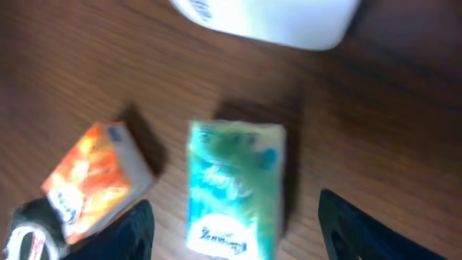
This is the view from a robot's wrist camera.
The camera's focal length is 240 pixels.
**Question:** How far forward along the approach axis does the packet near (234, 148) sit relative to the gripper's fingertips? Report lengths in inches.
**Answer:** 1.2

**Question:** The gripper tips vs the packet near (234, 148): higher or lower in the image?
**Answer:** lower

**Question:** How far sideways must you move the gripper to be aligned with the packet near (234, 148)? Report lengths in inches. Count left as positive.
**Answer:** -0.1

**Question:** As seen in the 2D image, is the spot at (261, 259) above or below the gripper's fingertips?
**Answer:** below

